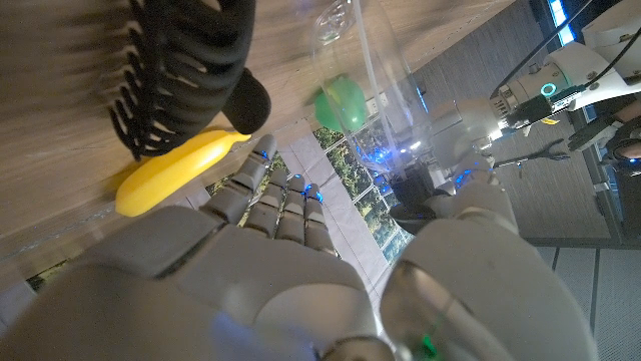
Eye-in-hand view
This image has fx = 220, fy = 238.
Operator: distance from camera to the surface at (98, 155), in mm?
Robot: Its depth is about 157 millimeters.
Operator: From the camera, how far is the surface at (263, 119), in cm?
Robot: About 11.7 centimeters.
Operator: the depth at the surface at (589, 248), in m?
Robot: Estimated at 1.565 meters.
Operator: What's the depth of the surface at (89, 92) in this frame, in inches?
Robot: Approximately 4.0 inches.
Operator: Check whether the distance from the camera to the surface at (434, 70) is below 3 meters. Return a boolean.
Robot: true
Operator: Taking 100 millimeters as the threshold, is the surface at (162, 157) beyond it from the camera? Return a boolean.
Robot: true
